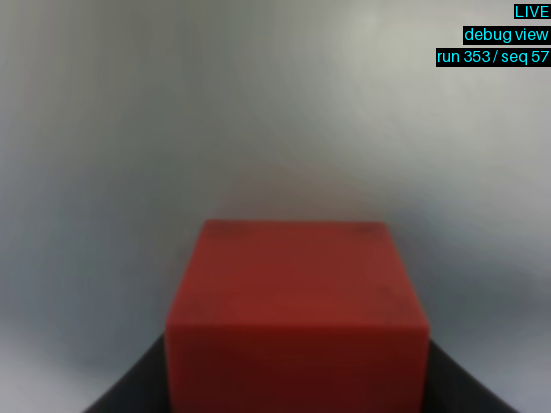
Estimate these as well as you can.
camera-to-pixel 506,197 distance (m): 0.121
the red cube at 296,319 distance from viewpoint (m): 0.086
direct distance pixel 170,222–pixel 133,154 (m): 0.017
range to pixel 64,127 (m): 0.108
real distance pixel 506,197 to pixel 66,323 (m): 0.108
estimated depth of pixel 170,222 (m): 0.118
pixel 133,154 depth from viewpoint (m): 0.114
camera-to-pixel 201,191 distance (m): 0.118
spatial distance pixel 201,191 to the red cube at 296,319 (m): 0.044
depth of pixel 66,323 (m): 0.128
